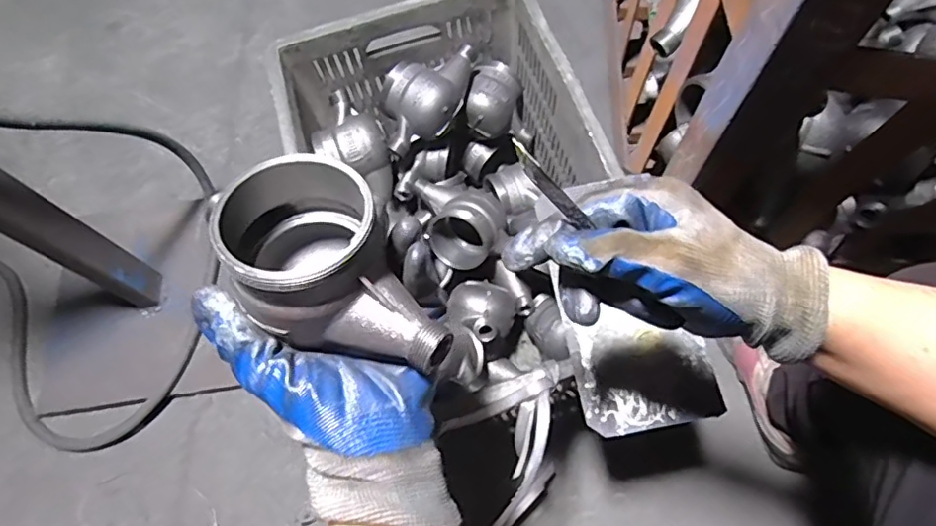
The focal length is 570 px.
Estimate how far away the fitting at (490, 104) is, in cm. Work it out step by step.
Edge pixels: (494, 61), (494, 138)
Actual span ≈ 10.4 cm
Span in pixels = 138 - 61 = 77 px
Distance from the camera = focal length * actual span / span in pixels = 570 * 10.4 / 77 = 77.0 cm
